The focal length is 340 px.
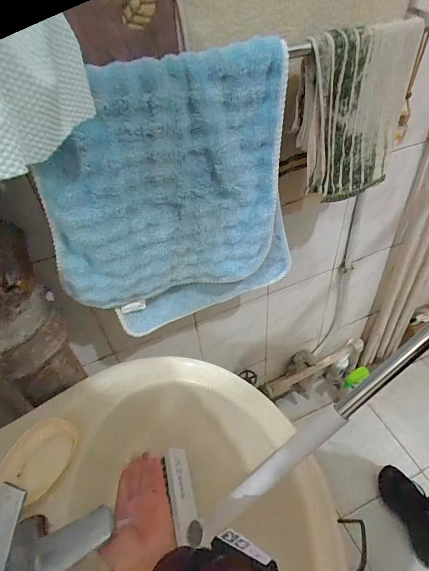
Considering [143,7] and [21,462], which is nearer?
[143,7]

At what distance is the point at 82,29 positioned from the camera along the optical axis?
363 millimetres

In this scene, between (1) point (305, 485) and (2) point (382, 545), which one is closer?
(1) point (305, 485)

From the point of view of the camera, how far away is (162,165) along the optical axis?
412mm

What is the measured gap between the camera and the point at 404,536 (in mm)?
967

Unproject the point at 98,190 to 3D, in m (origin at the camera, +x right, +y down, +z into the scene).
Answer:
(-0.130, -0.107, 0.386)

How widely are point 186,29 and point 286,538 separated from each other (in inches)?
24.98

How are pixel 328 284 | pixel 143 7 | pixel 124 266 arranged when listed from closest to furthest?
pixel 143 7 < pixel 124 266 < pixel 328 284

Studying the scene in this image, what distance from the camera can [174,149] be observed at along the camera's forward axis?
15.77 inches

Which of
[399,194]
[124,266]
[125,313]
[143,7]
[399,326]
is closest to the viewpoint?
[143,7]

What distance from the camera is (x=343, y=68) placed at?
1.363 feet

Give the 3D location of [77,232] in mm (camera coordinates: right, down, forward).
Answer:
(-162, -62, 407)

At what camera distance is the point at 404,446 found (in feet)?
3.67

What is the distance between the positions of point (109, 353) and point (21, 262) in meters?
0.38

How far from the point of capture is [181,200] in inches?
17.79

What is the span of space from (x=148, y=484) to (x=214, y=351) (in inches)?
20.95

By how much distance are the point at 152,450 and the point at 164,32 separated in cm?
57.8

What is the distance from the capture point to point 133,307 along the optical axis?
21.88 inches

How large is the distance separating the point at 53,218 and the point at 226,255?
250 millimetres

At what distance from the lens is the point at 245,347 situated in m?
1.00

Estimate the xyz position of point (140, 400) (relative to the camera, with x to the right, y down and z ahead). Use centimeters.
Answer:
(-12.1, 18.9, 56.4)

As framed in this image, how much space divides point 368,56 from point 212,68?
0.673 ft

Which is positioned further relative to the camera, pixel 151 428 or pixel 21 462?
pixel 151 428
